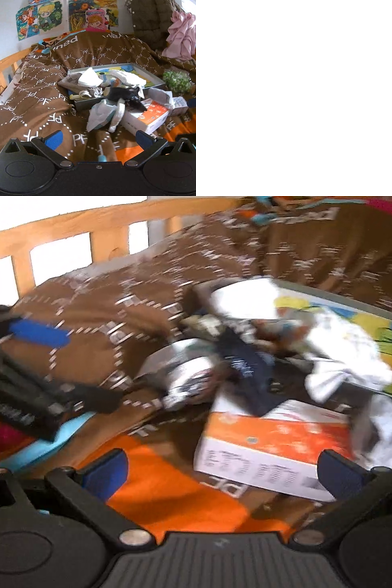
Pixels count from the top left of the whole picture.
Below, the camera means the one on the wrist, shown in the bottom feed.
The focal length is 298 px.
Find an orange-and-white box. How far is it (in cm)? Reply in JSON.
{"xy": [271, 450], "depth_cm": 22.3}
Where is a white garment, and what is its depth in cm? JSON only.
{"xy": [343, 350], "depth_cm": 31.1}
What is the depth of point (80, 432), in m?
0.235
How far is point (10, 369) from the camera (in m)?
0.132
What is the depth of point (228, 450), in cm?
22.4
